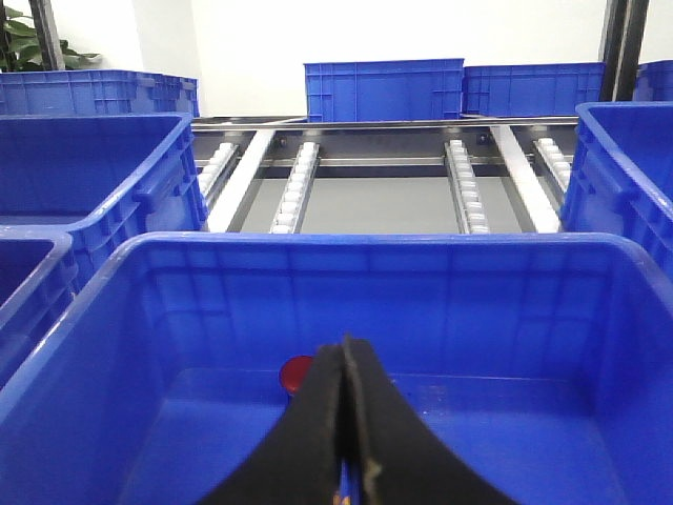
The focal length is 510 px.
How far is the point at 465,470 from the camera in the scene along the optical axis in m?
0.07

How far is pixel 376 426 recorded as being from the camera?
8.0 cm

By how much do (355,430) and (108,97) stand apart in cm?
149.5

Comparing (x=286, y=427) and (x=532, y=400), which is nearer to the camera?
(x=286, y=427)

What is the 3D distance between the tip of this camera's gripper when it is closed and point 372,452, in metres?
0.04

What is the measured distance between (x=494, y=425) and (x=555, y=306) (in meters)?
0.12

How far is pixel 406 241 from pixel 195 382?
25.4 cm

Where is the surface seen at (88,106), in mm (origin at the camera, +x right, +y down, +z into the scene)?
(-673, -361, 1389)

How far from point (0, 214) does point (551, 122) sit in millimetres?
963

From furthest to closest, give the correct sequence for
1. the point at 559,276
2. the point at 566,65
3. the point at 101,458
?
the point at 566,65
the point at 559,276
the point at 101,458

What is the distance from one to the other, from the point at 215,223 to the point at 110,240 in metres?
0.24

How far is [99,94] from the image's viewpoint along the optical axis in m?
1.38

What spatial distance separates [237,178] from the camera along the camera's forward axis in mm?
865

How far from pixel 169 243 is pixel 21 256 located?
0.443 feet

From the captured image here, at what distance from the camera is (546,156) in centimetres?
90.7

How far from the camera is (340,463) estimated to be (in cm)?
8.5

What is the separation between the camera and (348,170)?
101.8cm

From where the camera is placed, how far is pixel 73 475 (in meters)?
0.35

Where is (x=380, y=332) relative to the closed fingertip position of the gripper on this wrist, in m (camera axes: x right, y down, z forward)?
(0.036, 0.052, 0.356)

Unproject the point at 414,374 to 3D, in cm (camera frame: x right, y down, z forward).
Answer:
(7.2, 12.7, 49.7)

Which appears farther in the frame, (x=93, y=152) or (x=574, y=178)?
(x=93, y=152)

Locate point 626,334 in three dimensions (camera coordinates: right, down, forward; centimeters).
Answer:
(21.7, 7.0, 39.4)

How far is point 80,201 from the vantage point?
78.9 centimetres

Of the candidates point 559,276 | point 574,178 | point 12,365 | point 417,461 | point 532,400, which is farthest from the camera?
point 574,178

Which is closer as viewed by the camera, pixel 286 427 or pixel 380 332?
pixel 286 427

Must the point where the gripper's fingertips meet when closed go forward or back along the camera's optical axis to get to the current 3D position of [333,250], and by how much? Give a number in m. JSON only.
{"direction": "forward", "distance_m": 0.311}

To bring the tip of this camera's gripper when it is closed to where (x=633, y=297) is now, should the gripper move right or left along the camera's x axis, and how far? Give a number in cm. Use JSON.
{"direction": "right", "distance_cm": 21.6}
